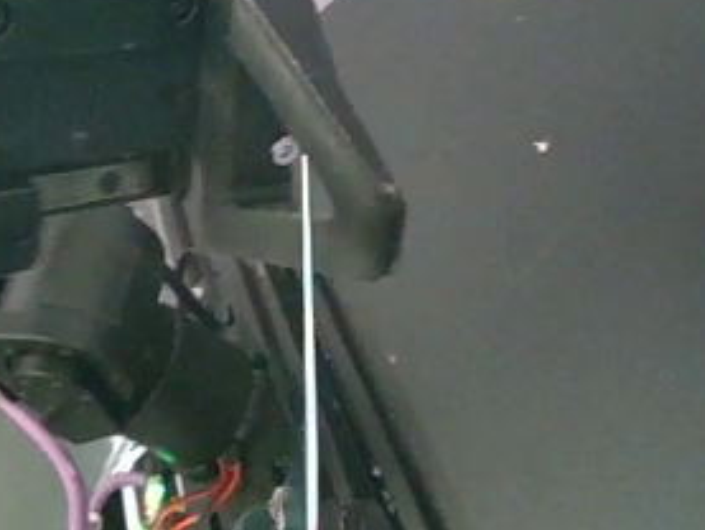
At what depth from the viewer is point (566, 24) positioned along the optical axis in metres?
0.475

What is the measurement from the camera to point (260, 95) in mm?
209

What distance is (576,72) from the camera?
0.455 meters

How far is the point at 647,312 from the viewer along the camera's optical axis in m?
0.367

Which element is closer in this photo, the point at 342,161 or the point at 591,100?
the point at 342,161

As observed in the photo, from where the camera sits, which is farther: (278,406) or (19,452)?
(19,452)

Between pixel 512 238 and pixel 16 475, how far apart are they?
36.1cm

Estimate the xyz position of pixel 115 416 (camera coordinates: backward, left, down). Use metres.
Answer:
(-0.411, 0.098, 0.063)

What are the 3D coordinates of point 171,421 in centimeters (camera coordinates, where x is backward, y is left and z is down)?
(-43.5, 7.9, 6.8)

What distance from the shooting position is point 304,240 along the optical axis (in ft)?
0.576

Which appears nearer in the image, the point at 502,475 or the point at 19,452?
the point at 502,475

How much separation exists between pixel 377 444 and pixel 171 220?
0.737 ft

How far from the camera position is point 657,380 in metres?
0.350

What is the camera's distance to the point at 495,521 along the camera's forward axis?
0.367m

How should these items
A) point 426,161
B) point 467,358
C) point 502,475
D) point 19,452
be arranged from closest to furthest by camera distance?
point 502,475, point 467,358, point 426,161, point 19,452

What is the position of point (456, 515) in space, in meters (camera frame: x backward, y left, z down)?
(-0.380, -0.038, 0.093)

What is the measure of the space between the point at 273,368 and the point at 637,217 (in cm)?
18.2

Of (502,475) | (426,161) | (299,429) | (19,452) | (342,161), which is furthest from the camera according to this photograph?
(19,452)

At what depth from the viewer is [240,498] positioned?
17.49 inches

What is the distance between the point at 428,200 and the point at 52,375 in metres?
0.197

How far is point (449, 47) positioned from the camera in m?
0.531

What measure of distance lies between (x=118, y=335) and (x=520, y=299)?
162mm

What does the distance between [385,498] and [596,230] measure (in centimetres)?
13.5
